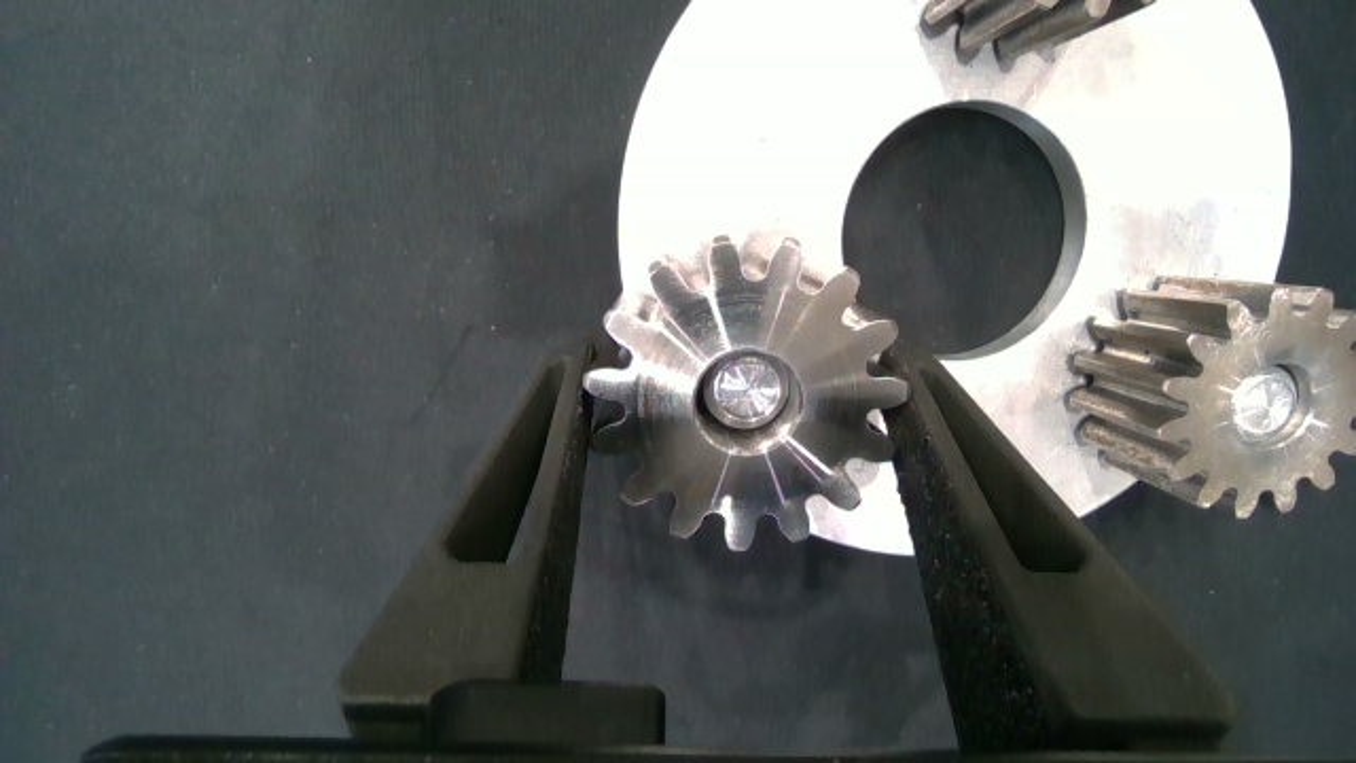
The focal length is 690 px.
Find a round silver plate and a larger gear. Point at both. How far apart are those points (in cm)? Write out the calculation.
Round silver plate: at (789, 81), depth ~ 13.1 cm
Larger gear: at (746, 391), depth ~ 10.6 cm
Difference across the image ~ 6.0 cm
Depth difference = 13.1 - 10.6 = 2.5 cm
Total distance = sqrt(difference across the image**2 + depth difference**2) = sqrt(6.0**2 + 2.5**2) = 6.5 cm
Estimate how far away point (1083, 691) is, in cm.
6.4
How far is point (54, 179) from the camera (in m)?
0.13
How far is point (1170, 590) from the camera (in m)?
0.17
